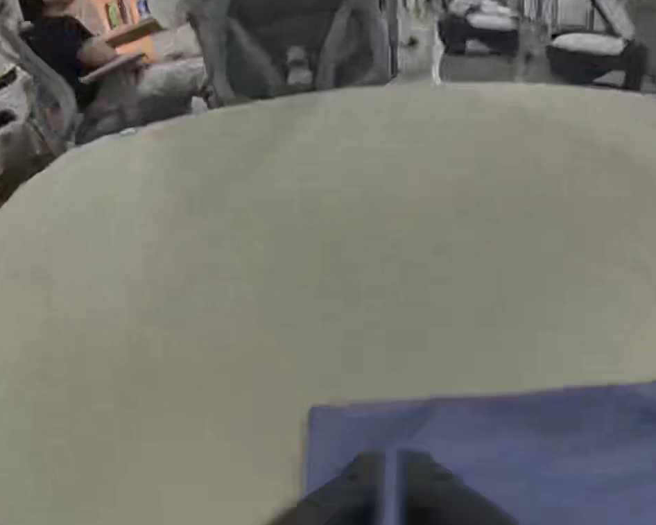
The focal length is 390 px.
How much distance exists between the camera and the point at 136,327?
0.315 meters

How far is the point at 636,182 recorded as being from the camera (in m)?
0.351

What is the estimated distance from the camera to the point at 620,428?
6.31 inches

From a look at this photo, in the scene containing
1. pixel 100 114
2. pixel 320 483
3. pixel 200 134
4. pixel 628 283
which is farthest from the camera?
pixel 100 114

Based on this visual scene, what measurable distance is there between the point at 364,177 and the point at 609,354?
31.2cm

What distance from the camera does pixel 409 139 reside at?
50.5cm

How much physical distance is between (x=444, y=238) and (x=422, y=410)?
0.169 meters

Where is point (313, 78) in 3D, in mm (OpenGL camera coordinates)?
(-45, 431, -866)

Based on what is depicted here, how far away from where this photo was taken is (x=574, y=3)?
2.233 m

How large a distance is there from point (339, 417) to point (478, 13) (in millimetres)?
3660

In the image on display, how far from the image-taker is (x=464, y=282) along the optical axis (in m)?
0.283

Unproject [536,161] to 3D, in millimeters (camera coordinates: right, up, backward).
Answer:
(242, 123, -413)

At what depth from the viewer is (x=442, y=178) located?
0.410 m

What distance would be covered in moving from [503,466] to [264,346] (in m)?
0.174

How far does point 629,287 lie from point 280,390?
0.886ft

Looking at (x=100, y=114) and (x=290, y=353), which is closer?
(x=290, y=353)

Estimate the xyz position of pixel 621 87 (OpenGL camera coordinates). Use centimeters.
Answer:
(194.7, 125.9, -202.1)

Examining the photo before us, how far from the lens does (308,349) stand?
263 millimetres

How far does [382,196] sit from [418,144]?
0.453 ft

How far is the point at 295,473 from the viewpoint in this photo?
0.196m

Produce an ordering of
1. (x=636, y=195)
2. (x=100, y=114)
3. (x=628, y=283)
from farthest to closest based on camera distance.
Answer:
(x=100, y=114) > (x=636, y=195) > (x=628, y=283)

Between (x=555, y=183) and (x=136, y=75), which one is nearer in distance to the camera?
(x=555, y=183)

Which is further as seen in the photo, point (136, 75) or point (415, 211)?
point (136, 75)
